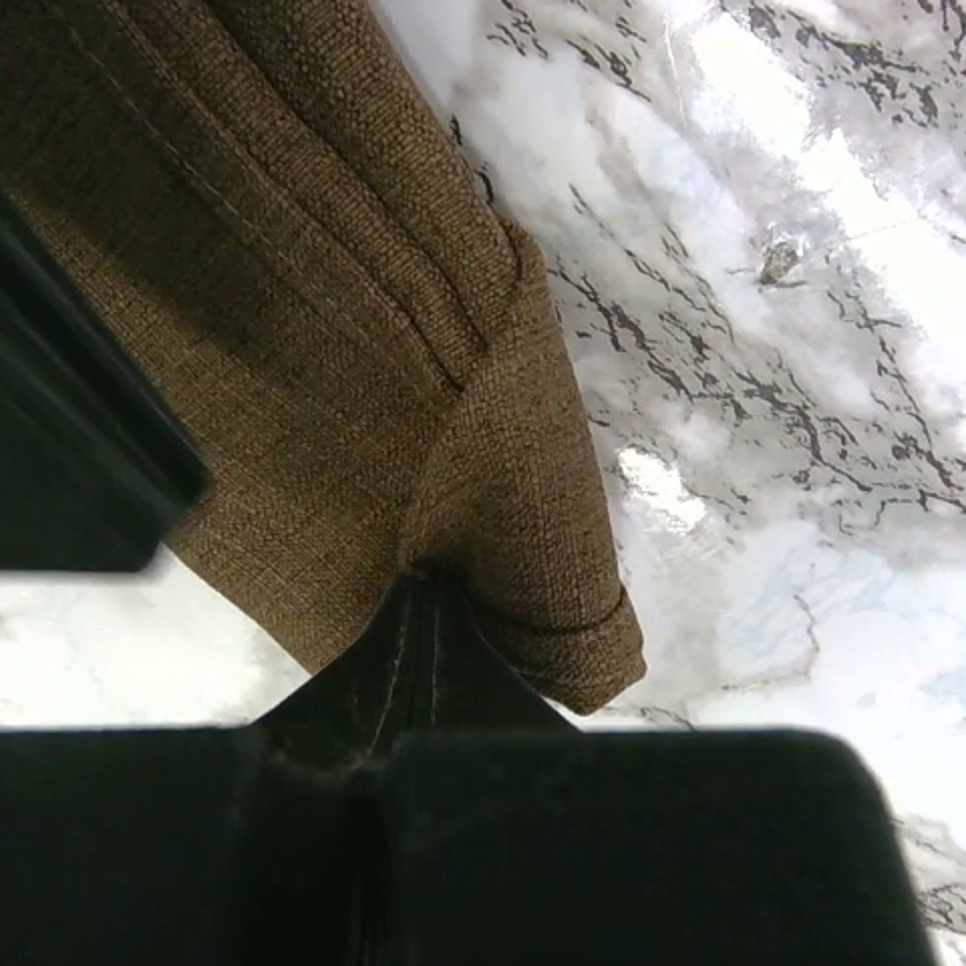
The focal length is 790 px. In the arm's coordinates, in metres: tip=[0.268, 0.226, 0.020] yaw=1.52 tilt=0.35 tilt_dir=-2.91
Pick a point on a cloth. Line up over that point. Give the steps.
Cloth: pixel (236, 170)
Going straight down, the gripper lands at: (437, 555)
Gap right in the image ≈ -0.027 m
Gap up in the image ≈ 0.074 m
Image right, in the arm's axes = (cos(yaw), sin(yaw)) = (cos(1.52), sin(1.52)) = (0.051, 0.999)
Image up, in the arm's axes = (-sin(yaw), cos(yaw)) = (-0.999, 0.051)
Move = gap right · image right + gap up · image up = -0.027 · (0.051, 0.999) + 0.074 · (-0.999, 0.051) = (-0.075, -0.023) m
New position = tip + move = (0.268, 0.226) + (-0.075, -0.023) = (0.193, 0.203) m
Distance to move = √((-0.075)² + (-0.023)²) = 0.078 m
Lined up before the move (within 0.02 m)? 0.078 ≥ 0.02, so no
